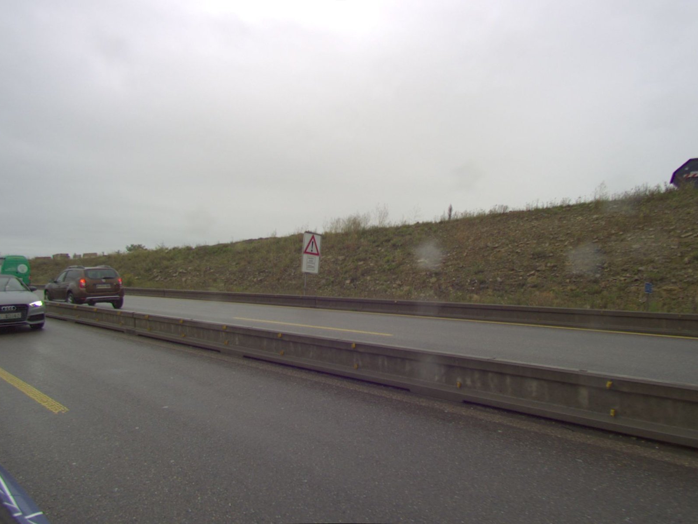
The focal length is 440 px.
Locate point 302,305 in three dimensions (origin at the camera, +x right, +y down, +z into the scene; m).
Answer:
(-1.86, 1.67, 17.35)

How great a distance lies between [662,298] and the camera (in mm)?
15348

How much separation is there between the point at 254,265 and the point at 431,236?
1416cm

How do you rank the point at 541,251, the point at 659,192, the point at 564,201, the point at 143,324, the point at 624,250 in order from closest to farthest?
the point at 143,324 → the point at 624,250 → the point at 541,251 → the point at 659,192 → the point at 564,201

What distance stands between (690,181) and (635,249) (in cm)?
757

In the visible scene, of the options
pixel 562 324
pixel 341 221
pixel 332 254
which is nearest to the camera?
pixel 562 324

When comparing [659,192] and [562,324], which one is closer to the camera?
[562,324]

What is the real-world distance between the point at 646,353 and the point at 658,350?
26 cm

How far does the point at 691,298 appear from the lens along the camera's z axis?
14633 mm

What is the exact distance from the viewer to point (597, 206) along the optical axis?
76.5 ft

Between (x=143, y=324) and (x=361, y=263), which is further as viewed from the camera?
(x=361, y=263)

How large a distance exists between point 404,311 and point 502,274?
8100 mm

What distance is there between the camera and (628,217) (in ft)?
68.5

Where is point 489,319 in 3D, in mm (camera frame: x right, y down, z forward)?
(3961, 1594, 12367)

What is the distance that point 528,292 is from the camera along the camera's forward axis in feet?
60.1

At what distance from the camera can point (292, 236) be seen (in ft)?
115

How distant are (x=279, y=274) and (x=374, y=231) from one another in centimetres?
740

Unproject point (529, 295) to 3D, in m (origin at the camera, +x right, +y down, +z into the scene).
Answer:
(6.76, 1.23, 16.37)

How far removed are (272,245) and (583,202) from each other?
23.5 m

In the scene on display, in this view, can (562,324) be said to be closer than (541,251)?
Yes

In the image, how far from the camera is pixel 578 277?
1801 centimetres

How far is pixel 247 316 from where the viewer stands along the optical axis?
561 inches

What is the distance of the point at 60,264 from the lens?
60.5 meters
